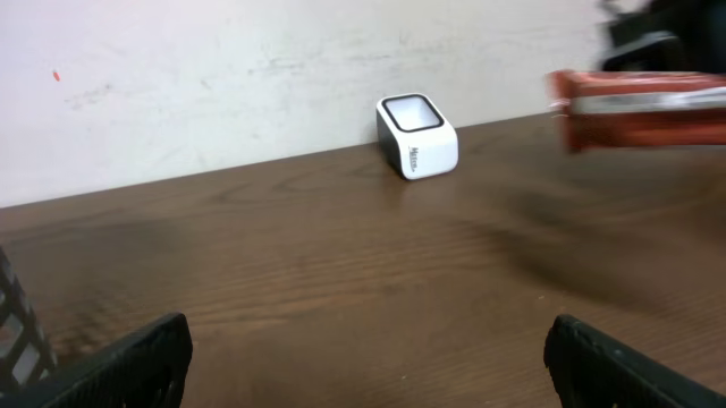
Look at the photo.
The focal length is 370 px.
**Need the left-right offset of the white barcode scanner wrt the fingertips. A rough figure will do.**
Right by 0.07 m.

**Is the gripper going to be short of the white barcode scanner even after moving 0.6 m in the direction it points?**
No.

